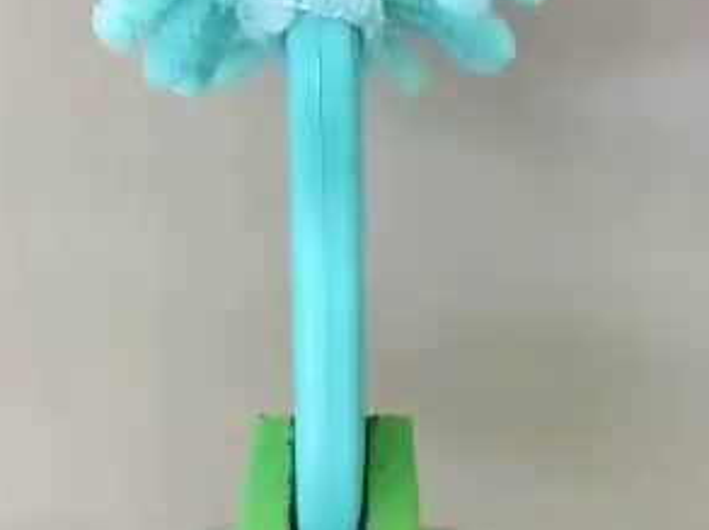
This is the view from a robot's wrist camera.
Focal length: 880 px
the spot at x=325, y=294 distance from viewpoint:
11.0 centimeters
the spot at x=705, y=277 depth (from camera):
35.9 centimeters
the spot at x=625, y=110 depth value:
36.2 centimeters
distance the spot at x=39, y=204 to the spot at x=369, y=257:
18.0 centimeters
